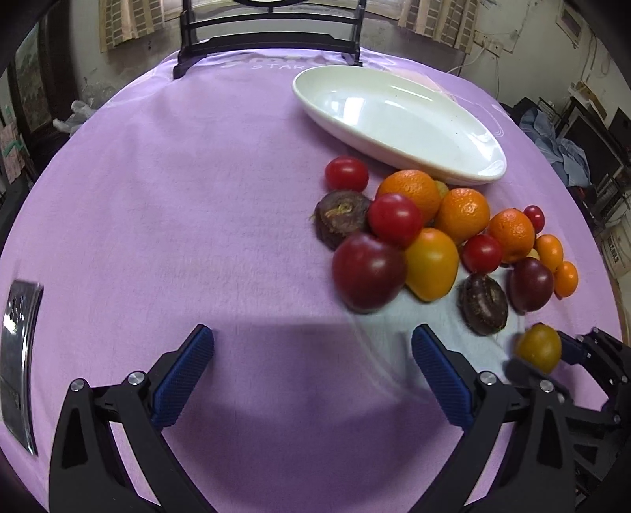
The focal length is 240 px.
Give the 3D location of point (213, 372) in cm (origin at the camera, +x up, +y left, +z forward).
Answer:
(-5.7, 5.0, 10.7)

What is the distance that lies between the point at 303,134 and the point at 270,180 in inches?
2.81

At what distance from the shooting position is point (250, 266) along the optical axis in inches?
5.44

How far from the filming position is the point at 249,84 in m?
0.266

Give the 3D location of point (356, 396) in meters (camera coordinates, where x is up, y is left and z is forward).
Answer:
(-0.069, -0.023, 0.107)

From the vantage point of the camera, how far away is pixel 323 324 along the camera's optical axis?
0.410 ft

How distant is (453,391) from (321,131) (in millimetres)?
230

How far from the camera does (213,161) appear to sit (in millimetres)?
180

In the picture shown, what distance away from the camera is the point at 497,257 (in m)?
0.135

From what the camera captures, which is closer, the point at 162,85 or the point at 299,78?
the point at 299,78

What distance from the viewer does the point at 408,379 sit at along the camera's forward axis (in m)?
0.112

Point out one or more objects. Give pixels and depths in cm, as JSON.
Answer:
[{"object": "table", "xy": [177, 177], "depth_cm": 16.8}]

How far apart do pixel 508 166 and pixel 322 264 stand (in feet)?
1.077

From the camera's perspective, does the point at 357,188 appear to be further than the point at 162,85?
No

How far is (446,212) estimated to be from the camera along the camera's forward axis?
13.8 cm

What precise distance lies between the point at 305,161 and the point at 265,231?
7.6cm

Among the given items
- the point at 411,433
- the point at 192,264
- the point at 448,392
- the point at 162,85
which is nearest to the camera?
the point at 448,392

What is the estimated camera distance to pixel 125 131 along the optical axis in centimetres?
19.8
